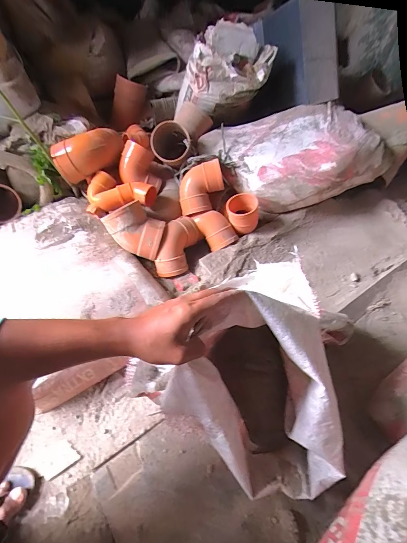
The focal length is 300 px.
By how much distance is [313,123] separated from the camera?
3.306 feet

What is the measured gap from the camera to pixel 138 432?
0.648 meters

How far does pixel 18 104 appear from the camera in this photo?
37.39 inches

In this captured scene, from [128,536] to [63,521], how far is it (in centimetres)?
13.8

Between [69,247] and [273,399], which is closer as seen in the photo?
[273,399]

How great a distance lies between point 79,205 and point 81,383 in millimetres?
554

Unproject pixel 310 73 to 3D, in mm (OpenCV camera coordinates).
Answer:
(369, -682, 1042)

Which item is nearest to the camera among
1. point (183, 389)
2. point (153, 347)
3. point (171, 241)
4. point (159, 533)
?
point (153, 347)

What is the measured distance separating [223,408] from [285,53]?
1.186m

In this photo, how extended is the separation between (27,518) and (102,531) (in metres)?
0.150

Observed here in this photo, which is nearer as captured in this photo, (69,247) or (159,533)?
(159,533)

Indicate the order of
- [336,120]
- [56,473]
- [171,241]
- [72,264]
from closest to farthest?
[56,473]
[72,264]
[171,241]
[336,120]

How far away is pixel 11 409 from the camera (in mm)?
375

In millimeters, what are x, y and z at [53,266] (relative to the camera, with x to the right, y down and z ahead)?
(-395, -13, 796)

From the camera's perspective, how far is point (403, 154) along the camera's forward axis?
3.560 feet

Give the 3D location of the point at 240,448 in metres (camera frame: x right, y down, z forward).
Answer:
(0.062, 0.291, 0.498)

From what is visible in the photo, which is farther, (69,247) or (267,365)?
(69,247)

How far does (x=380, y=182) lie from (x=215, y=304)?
40.16 inches

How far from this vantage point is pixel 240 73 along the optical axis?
97.2 centimetres

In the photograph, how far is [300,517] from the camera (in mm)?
541

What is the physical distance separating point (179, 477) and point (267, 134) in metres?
0.973

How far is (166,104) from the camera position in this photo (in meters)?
1.182

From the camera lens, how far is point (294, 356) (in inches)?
16.57
